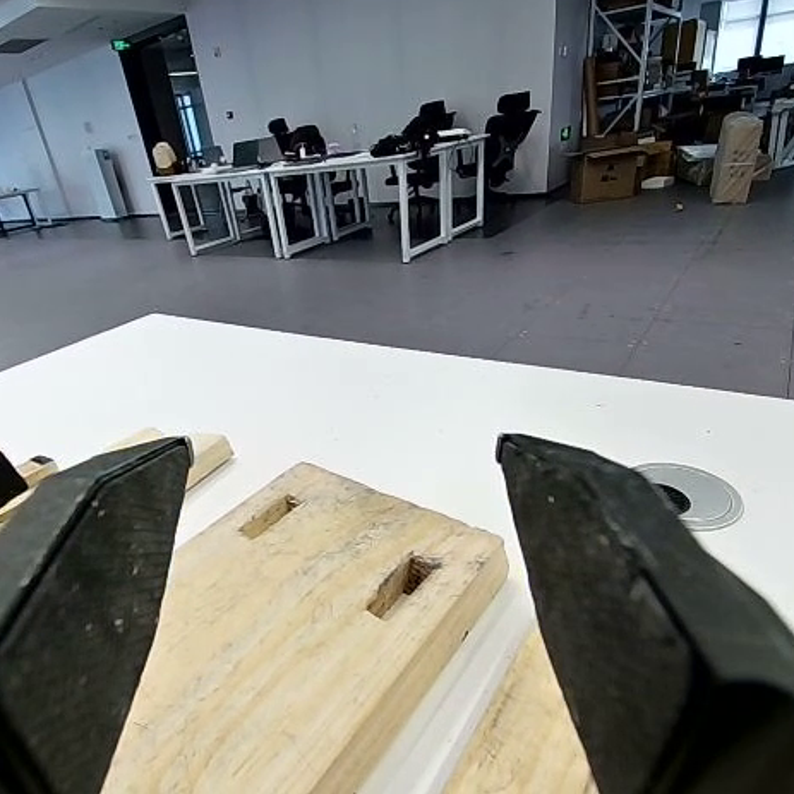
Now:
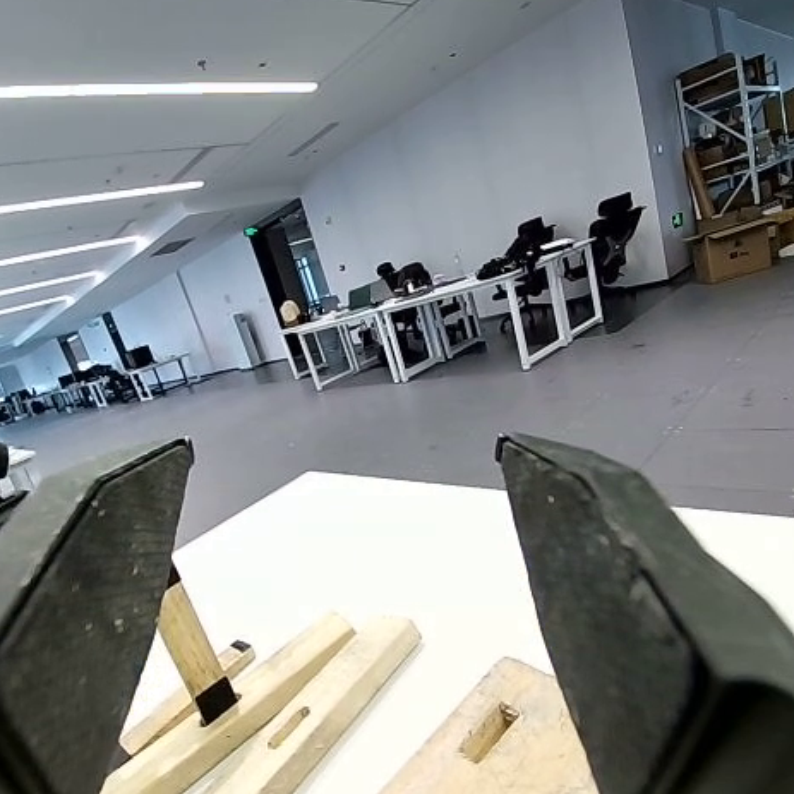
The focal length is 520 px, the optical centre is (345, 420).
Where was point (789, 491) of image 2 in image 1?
hidden
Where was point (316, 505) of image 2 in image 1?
[156, 345]
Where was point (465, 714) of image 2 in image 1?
[253, 503]
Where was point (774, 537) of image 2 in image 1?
[548, 385]
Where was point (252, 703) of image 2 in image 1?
hidden
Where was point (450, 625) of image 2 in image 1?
[264, 445]
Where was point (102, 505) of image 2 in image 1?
on the gripper
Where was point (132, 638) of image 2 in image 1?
on the gripper
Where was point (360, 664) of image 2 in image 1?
hidden
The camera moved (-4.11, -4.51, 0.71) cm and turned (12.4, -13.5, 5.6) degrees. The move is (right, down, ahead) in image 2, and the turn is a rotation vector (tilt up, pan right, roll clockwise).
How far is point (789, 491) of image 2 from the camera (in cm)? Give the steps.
Match in image 1: hidden, so can't triangulate
Depth by eye ≈ 151.1 cm
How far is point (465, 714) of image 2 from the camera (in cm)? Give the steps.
Match in image 1: (253, 503)
Lens distortion: small
With the camera's turn undone = (253, 503) rotated by (-12.4, 13.5, -5.6) degrees = (390, 626)
Disparity in y = 626 - 714 = -88 px
Pixels from centre = 626 - 420 = 206 px
Depth = (focal length × move down - pixels from centre × move ahead) / disparity = (520 × (-4.51) - 206 × 0.71) / (-88) = (-2345.2 - 146.26) / (-88) = -2491.46 / (-88) = 28.3 cm
